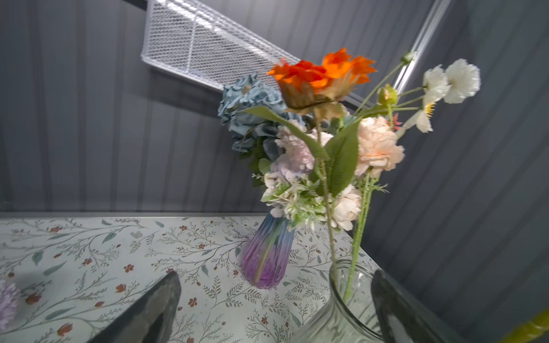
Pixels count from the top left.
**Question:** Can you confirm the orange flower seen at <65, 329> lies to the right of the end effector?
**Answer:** No

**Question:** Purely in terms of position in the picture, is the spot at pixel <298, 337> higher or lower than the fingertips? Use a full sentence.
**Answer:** In the picture, the spot at pixel <298, 337> appears lower than the fingertips.

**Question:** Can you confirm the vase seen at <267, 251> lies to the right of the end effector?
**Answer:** No

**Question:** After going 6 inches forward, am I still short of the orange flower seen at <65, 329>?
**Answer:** No

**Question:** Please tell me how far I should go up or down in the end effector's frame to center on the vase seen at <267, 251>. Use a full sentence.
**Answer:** The up/down move of the end effector in its own frame that lines it up with the vase seen at <267, 251> is 237 millimeters down.

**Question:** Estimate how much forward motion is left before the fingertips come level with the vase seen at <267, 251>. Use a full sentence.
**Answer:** The approach depth from the fingertips to the vase seen at <267, 251> is about 232 millimeters.

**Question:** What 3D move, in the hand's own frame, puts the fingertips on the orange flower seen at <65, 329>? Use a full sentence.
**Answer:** In the gripper's frame, the offset from the fingertips to the orange flower seen at <65, 329> is 299 millimeters left, 226 millimeters down and 94 millimeters forward.

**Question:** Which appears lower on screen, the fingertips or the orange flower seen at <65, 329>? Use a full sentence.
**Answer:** The orange flower seen at <65, 329> is lower in the photo.

